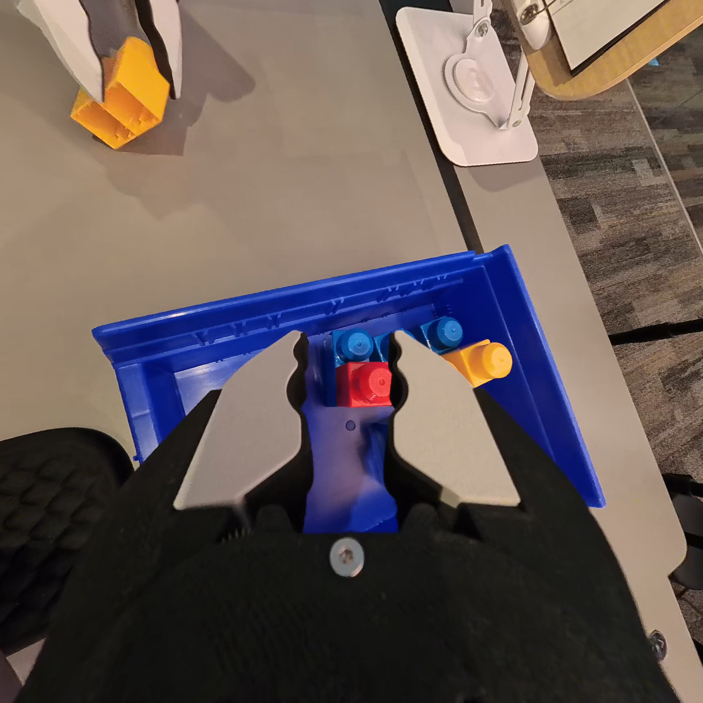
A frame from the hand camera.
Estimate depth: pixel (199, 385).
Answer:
About 24.5cm
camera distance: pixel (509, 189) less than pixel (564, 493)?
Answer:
No
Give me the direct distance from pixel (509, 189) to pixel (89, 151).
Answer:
About 45.7cm
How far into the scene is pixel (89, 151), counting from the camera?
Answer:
About 25.1cm
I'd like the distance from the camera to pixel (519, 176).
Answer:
About 40.1cm
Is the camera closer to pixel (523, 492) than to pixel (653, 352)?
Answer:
Yes
